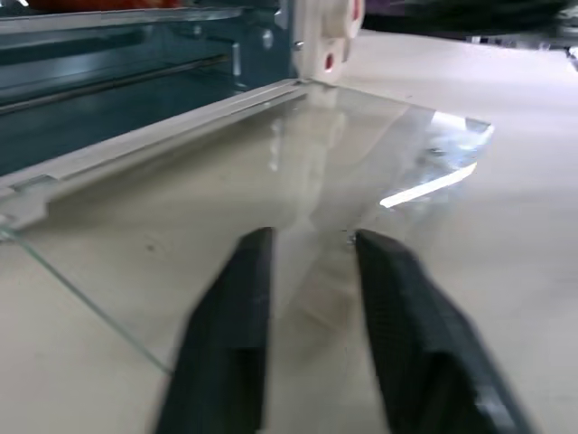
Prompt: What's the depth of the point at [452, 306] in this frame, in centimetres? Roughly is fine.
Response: 7 centimetres.

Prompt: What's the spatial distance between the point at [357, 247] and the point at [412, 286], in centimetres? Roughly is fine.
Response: Estimated: 3 centimetres.

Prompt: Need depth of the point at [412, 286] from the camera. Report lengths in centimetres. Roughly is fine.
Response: Around 7 centimetres.

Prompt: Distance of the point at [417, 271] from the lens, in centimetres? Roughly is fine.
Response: About 7 centimetres.

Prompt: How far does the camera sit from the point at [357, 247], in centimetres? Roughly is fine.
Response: 10 centimetres.

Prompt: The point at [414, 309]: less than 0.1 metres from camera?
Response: yes

